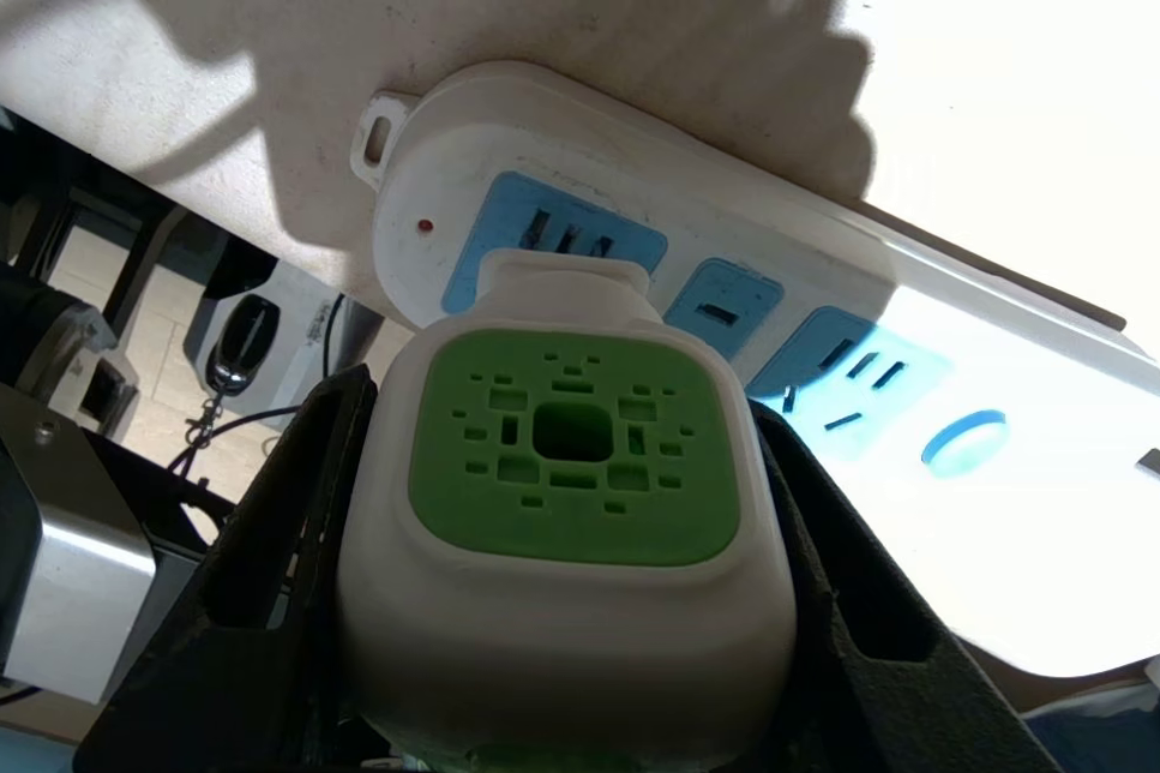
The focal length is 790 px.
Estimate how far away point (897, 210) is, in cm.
16.8
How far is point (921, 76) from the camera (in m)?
0.148
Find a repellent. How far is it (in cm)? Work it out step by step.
Location: (564, 541)
Endpoints: (341, 547), (783, 547)
Span in the image = 783 − 341 = 442 px
Actual span ≈ 4.7 cm
Depth = focal length × actual span / span in the image = 790 × 4.7 / 442 = 8.4 cm
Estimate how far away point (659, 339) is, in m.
0.099
